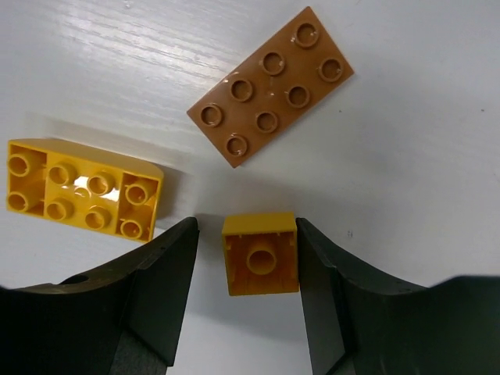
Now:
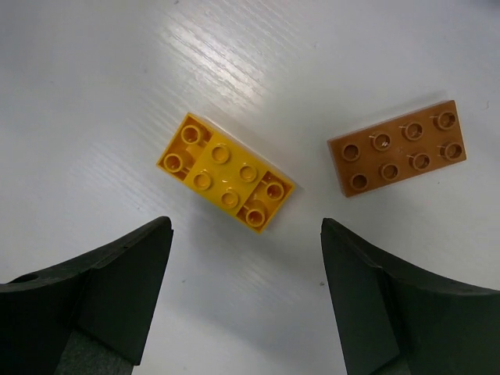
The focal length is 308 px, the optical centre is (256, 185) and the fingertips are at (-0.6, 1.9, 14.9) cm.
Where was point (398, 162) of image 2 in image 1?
[270, 107]
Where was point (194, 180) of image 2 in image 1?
[49, 212]
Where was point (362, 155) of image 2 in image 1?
[226, 114]
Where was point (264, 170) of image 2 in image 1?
[119, 173]
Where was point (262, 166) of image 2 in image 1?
[114, 170]
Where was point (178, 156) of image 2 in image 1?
[18, 193]
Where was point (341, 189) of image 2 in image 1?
[225, 159]
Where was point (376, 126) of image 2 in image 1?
[229, 75]
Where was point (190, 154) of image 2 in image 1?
[32, 185]
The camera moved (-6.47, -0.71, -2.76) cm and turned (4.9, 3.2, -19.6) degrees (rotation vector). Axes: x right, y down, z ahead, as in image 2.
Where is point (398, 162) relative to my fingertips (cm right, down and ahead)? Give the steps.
Match in image 1: (270, 107)
Lens distortion: small
Without the rotation = (270, 107) rotated by (-4.9, -3.2, 19.6) degrees = (273, 140)
Shift in x = 273 - 398 = -125 px
Pixels from centre = 273 - 256 = 17 px
Depth = (focal length × move right - pixels from centre × move ahead) / shift = (308 × (-6.47) - 17 × (-2.76)) / (-125) = (-1992.76 - (-46.92)) / (-125) = -1945.84 / (-125) = 15.6 cm
Right of the camera = (x - centre x) × depth / focal length = (398 - 256) × 15.6 / 308 = 7.2 cm
Down from the camera = (y - centre y) × depth / focal length = (162 - 185) × 15.6 / 308 = -1.2 cm
Offset = (right, down, depth) - fingertips = (7.2, -1.2, 15.6) - (-0.6, 1.9, 14.9) = (7.8, -3.1, 0.7) cm
Would closing now pinch that exact spot? no
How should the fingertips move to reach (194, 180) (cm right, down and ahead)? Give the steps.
Match in image 1: (49, 212)
Lens distortion: small
Without the rotation = (49, 212) rotated by (-4.9, -3.2, 19.6) degrees = (22, 162)
Shift in x = 22 - 194 = -172 px
Pixels from centre = 22 - 256 = -234 px
Depth = (focal length × move right - pixels from centre × move ahead) / shift = (308 × (-6.47) - (-234) × (-2.76)) / (-172) = (-1992.76 - 645.84) / (-172) = -2638.6 / (-172) = 15.3 cm
Right of the camera = (x - centre x) × depth / focal length = (194 - 256) × 15.3 / 308 = -3.1 cm
Down from the camera = (y - centre y) × depth / focal length = (180 - 185) × 15.3 / 308 = -0.2 cm
Offset = (right, down, depth) - fingertips = (-3.1, -0.2, 15.3) - (-0.6, 1.9, 14.9) = (-2.5, -2.1, 0.4) cm
Would closing now pinch that exact spot? no
